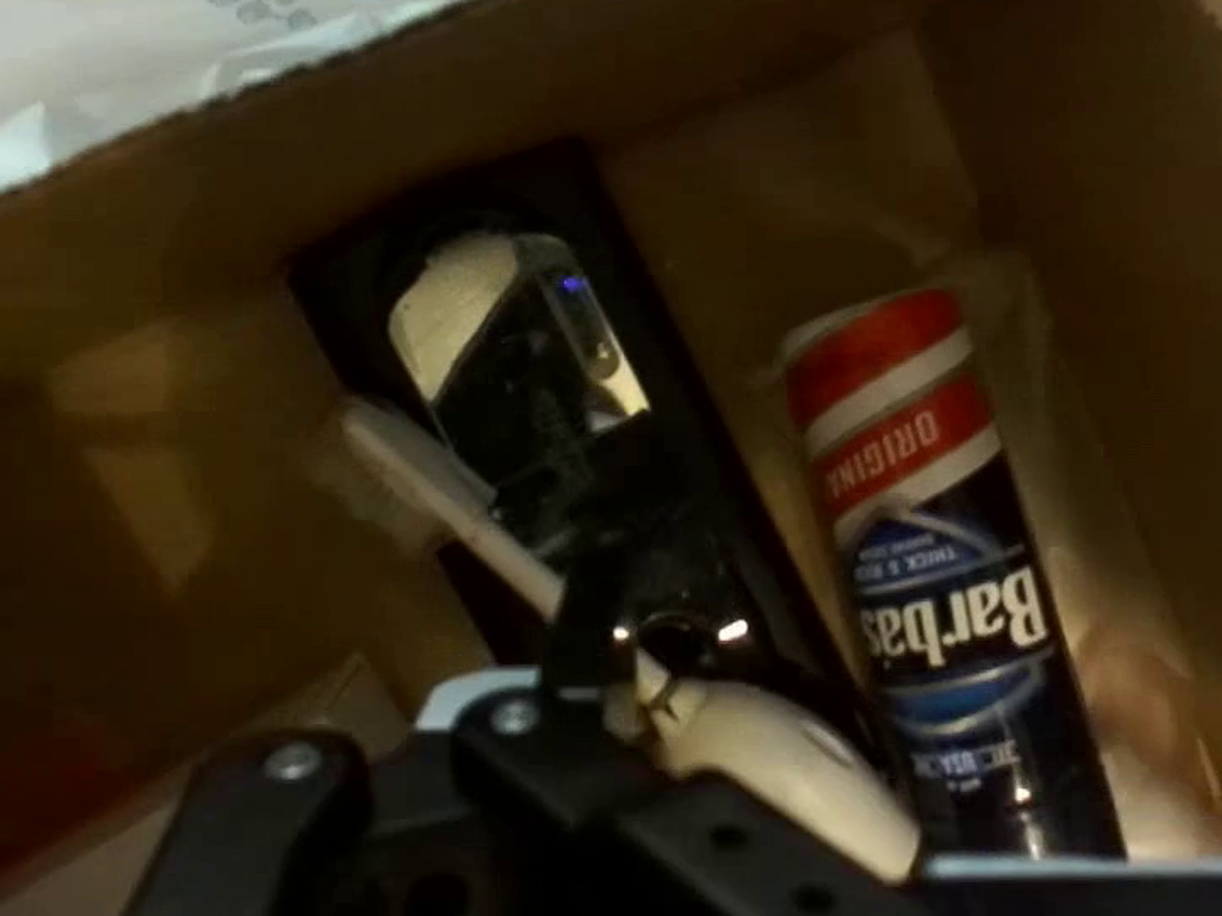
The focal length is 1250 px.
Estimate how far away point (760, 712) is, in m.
0.210
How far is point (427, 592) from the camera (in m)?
0.239
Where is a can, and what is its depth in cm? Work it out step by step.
Location: (971, 665)
Opposite edges: (858, 618), (1039, 565)
Apparent span = √((1039 − 858)² + (618 − 565)²) = 189 px
Physical span ≈ 3.2 cm
Distance from the camera = focal length × physical span ÷ apparent span = 1250 × 3.2 ÷ 189 = 21.2 cm
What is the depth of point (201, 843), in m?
0.094
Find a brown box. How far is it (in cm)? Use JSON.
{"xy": [903, 62], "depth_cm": 25.4}
